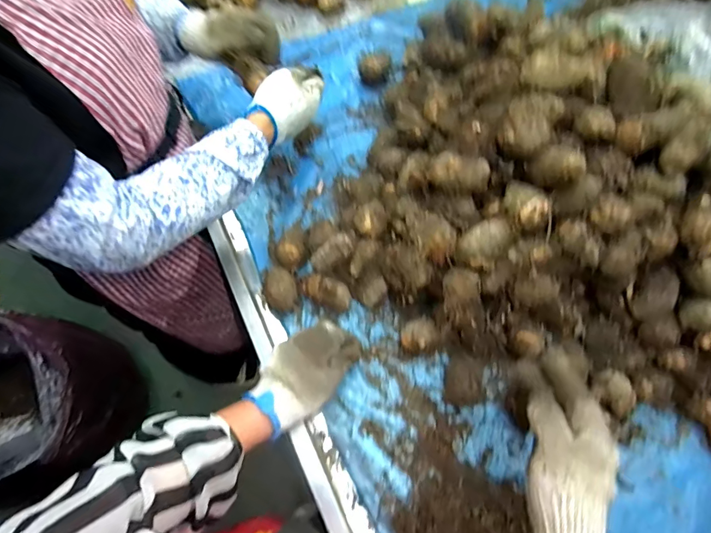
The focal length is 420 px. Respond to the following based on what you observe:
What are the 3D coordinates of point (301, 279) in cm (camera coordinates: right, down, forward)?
(-7.3, 1.7, 55.7)

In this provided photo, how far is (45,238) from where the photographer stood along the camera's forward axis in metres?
0.36

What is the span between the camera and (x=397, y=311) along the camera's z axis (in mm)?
559

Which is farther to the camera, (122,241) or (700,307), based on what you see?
(700,307)

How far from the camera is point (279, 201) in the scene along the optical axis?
64.1cm

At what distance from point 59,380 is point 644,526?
1.16 m

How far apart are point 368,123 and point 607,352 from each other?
0.48m

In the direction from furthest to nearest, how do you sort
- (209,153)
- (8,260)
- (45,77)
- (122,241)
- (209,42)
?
(8,260)
(209,42)
(209,153)
(122,241)
(45,77)

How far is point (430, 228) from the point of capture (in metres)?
0.45

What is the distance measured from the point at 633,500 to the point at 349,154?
573 millimetres

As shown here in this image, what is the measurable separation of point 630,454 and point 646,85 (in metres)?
0.40

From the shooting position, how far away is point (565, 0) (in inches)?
31.61

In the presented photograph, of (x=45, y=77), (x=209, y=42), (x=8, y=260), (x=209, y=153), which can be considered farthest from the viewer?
(x=8, y=260)

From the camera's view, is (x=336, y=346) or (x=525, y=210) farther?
(x=336, y=346)

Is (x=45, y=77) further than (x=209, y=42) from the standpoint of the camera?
No

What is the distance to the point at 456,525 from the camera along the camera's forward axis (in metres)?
0.44

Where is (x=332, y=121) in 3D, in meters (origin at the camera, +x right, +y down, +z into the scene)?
(-0.040, -0.241, 0.696)

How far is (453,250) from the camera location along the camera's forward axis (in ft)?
1.51

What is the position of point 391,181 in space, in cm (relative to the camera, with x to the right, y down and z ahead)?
(4.9, -12.0, 59.7)

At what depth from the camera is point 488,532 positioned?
1.432 ft

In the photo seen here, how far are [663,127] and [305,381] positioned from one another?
1.447ft

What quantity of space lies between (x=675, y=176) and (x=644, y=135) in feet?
0.17

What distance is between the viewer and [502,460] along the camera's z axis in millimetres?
488
